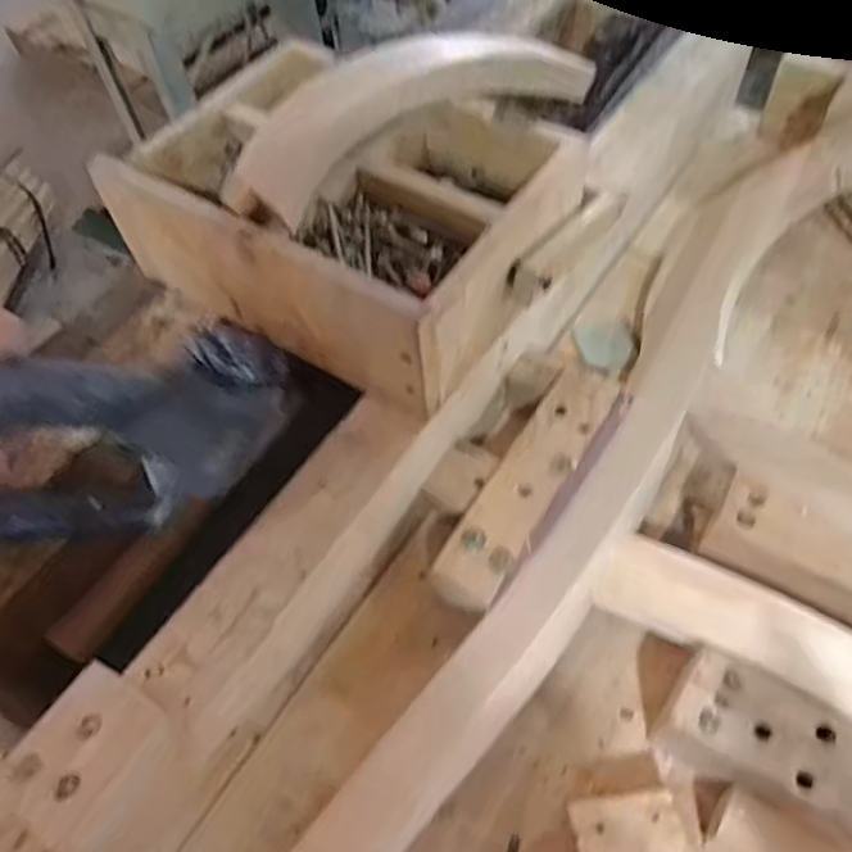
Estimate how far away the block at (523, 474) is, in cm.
56.7
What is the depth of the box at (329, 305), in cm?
55.9
